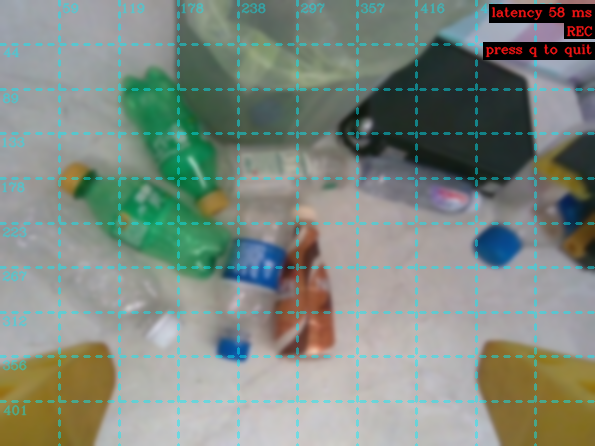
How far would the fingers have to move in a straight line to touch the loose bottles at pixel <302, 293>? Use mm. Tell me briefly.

Approximately 267 millimetres.

